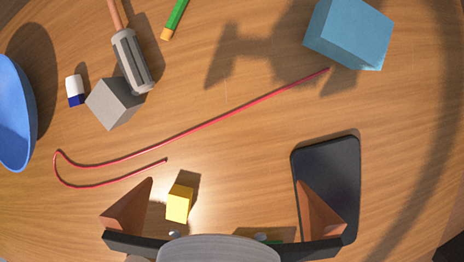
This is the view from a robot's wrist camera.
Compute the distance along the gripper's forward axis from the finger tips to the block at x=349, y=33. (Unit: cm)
3.6 centimeters

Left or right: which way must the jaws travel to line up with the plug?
Left

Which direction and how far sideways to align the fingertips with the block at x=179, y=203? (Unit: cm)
Left 4.4 centimeters

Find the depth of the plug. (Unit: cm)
16.9 centimeters

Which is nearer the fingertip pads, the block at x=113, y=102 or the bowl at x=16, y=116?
The block

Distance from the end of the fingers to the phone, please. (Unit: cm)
11.5 centimeters

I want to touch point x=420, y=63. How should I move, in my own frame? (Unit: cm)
Right 20.4 centimeters, up 7.9 centimeters, forward 7.6 centimeters

